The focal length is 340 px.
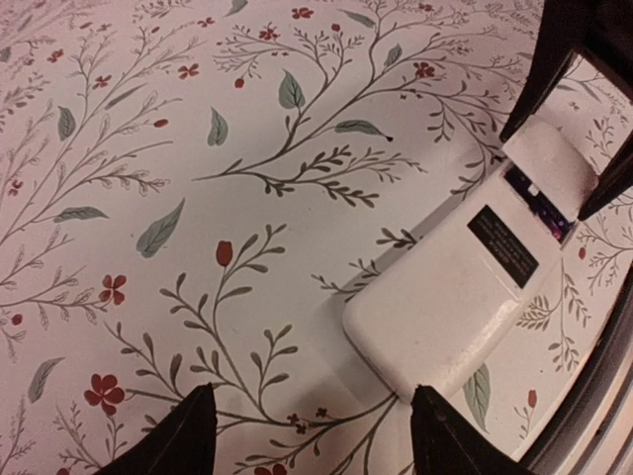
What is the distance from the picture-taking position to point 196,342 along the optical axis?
12.5cm

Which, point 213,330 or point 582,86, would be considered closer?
point 213,330

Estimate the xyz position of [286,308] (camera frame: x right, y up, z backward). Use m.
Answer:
(-0.011, -0.030, -0.133)

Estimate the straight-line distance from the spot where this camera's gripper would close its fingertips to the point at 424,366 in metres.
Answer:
0.04

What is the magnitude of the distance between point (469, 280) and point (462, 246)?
0.01 meters

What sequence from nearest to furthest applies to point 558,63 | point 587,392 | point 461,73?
point 558,63, point 587,392, point 461,73

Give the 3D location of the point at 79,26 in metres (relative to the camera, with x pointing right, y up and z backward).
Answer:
(-0.200, 0.176, -0.203)

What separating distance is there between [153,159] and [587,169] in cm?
21.6

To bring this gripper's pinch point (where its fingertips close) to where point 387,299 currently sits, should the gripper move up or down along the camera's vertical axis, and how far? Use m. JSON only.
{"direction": "up", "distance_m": 0.028}

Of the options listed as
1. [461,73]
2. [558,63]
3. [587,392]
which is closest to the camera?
[558,63]

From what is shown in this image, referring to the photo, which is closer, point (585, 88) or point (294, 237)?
point (294, 237)

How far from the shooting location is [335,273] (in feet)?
0.46

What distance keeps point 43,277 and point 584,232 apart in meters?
0.29

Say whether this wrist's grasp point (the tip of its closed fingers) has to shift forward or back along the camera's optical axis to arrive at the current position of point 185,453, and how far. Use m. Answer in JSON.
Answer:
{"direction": "back", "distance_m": 0.025}

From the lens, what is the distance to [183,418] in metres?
0.07

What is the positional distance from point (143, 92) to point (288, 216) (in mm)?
120

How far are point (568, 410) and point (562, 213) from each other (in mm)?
102

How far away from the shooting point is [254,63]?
0.18 metres

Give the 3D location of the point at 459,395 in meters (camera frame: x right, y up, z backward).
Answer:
(0.061, -0.068, -0.122)

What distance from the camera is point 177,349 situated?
12.3 cm

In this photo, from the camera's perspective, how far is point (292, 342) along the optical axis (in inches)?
5.03

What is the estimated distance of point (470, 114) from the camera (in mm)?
178

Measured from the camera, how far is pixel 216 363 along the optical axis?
12.3cm

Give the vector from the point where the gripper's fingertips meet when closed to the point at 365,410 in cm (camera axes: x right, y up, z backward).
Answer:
(2.0, -1.8, -2.5)

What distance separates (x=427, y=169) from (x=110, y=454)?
19.9 cm

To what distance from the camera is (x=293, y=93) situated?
17.4 cm

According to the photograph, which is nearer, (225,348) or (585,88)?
(225,348)
